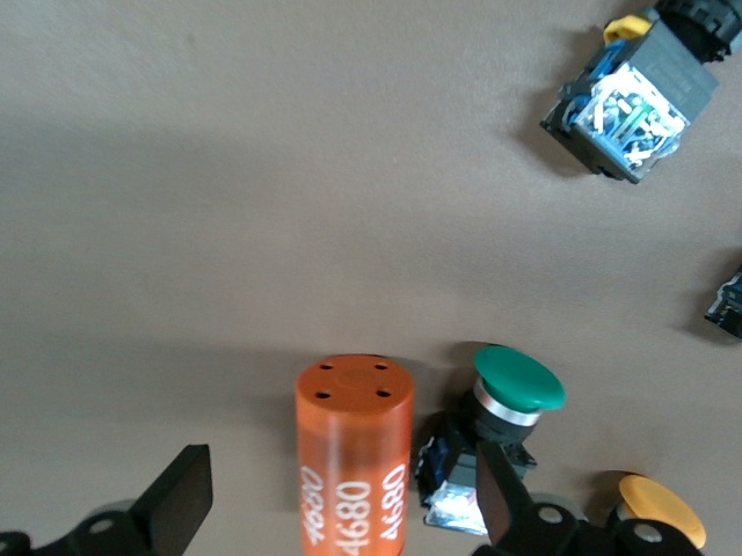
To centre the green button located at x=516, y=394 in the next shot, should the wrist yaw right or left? Right
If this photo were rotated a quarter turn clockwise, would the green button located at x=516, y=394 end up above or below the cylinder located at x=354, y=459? Below
